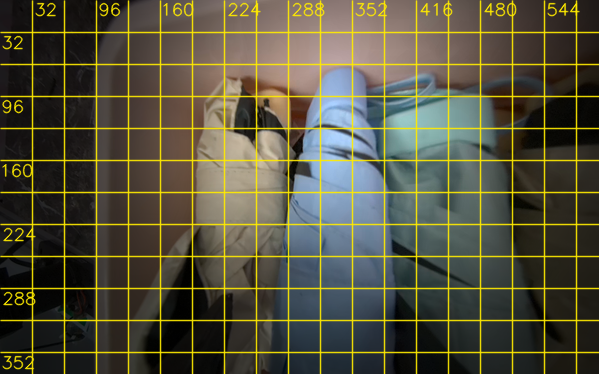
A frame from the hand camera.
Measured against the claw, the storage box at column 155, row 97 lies left.
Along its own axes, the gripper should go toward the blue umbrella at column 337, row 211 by 1 cm to the right and 4 cm up.
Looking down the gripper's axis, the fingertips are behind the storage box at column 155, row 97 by 7 cm.
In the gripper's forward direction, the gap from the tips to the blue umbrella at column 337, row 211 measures 1 cm.
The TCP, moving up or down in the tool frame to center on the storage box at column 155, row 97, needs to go 8 cm up.
